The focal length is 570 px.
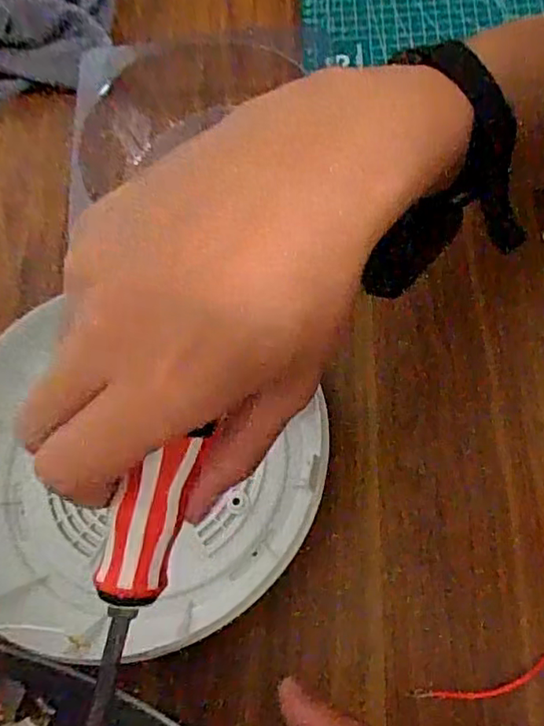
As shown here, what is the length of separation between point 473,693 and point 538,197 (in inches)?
11.45

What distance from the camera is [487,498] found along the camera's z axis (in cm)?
30.1

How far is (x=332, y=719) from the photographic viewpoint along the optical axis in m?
0.202

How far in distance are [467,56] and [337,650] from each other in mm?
281

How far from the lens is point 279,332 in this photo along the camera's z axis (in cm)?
18.6

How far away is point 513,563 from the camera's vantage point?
284mm

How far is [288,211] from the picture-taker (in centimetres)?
18.9

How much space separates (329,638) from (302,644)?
0.014 meters

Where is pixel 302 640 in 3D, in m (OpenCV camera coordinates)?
(0.017, 0.147, 0.291)

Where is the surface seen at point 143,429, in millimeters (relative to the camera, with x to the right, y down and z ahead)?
(-35, 21, 182)

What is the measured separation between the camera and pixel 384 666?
0.908 feet

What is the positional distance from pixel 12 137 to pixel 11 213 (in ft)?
0.191

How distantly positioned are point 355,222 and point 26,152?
368mm

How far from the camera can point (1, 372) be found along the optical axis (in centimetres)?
36.7

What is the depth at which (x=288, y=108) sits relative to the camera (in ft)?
0.655

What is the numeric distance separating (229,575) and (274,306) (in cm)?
18.9

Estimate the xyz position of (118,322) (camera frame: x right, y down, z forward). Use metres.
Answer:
(-0.040, -0.009, 0.178)

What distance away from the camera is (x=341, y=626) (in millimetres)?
291
